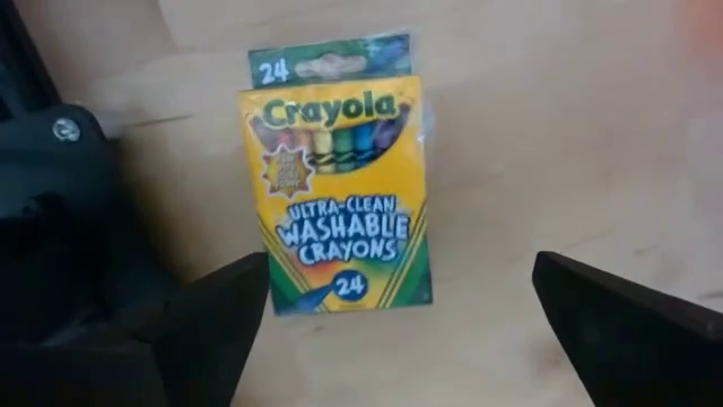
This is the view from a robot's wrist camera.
1. The yellow-green crayon box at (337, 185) closer than 7.5 centimeters to the fingertips? Write 1 for yes and 0 for no.
1
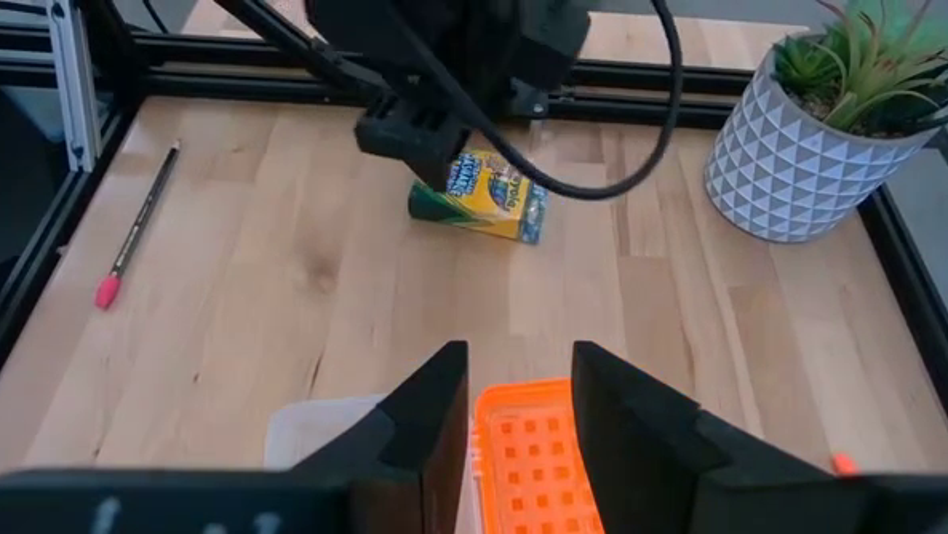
2. The orange lid at (539, 478) closer than 12 centimeters to the fingertips? Write 1 for yes and 0 for no.
0
